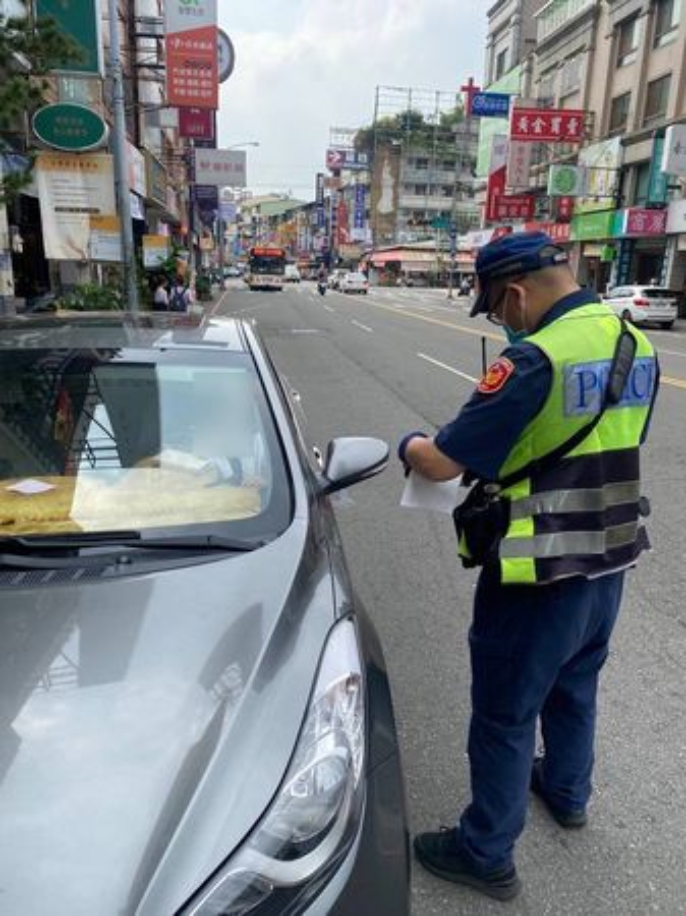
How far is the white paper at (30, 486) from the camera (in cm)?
241.6
